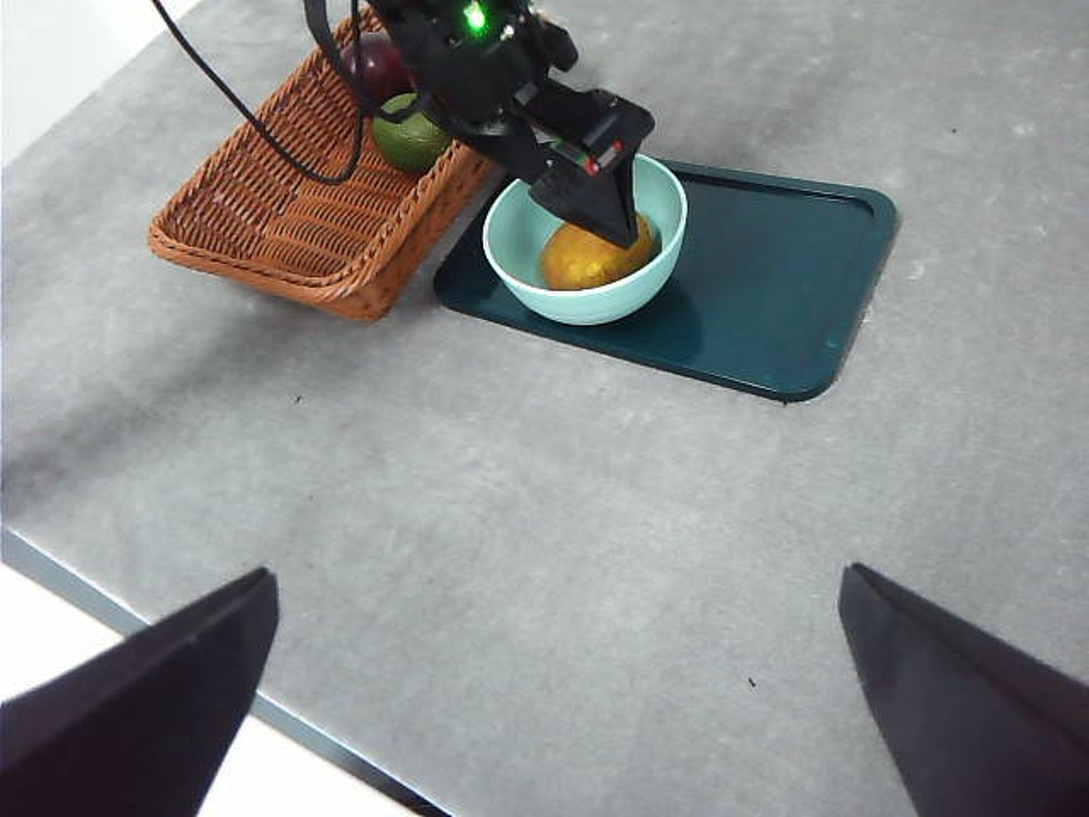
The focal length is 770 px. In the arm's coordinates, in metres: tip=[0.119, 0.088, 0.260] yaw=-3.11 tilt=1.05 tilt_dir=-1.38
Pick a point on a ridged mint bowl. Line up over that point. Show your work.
Ridged mint bowl: pixel (519, 225)
Going straight down, the gripper lands: below the picture
Error right in the picture ≈ -0.074 m
Error up in the picture ≈ 0.324 m
Picture right, in the arm's axes = (cos(yaw), sin(yaw)) = (cos(-3.11), sin(-3.11)) = (-1.000, -0.032)
Picture up, in the arm's axes = (-sin(yaw), cos(yaw)) = (0.032, -1.000)
Move = error right · picture right + error up · picture up = -0.074 · (-1.000, -0.032) + 0.324 · (0.032, -1.000) = (0.084, -0.322) m
Target = tip + move = (0.119, 0.088) + (0.084, -0.322) = (0.203, -0.234) m
Distance to move = √(0.084² + (-0.322)²) = 0.333 m
Lined up before moving (within 0.02 m)? 0.333 ≥ 0.02, so no
